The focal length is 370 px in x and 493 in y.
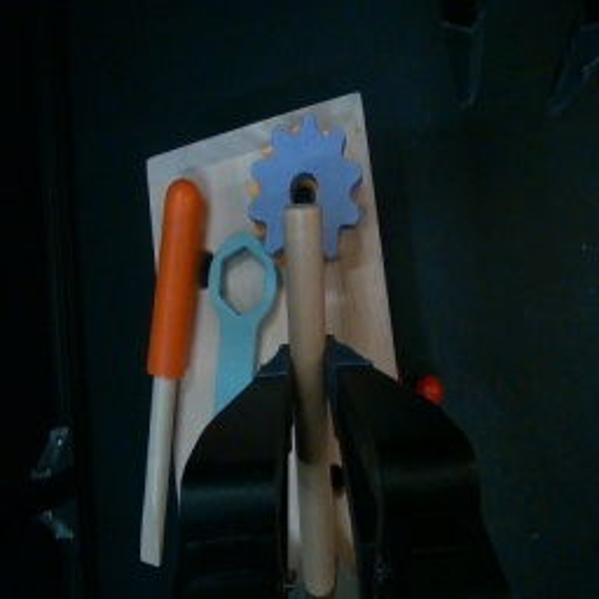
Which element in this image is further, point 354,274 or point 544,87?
point 544,87

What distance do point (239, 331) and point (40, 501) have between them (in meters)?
0.264

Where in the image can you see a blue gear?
(310,183)

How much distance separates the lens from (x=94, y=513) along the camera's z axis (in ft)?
1.149

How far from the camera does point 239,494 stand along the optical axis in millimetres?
70

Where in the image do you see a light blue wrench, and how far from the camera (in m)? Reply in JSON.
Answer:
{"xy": [244, 293], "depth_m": 0.205}

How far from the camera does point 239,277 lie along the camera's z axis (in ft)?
0.675

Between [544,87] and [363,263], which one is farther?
[544,87]

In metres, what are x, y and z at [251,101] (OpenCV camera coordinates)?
(-0.046, -0.140, 0.339)

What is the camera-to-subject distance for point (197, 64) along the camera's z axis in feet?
1.149

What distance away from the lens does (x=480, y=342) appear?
11.62 inches

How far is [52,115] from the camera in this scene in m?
0.364

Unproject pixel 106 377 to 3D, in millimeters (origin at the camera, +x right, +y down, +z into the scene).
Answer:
(-190, 55, 356)

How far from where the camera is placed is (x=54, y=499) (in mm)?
330

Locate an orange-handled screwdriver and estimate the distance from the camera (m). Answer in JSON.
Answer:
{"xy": [171, 293], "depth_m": 0.203}

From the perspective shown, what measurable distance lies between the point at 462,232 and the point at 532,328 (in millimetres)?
79

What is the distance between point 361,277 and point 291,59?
21.5 cm

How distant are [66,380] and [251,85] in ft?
0.901

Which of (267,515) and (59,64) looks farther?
(59,64)

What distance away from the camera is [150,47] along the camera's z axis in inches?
14.15
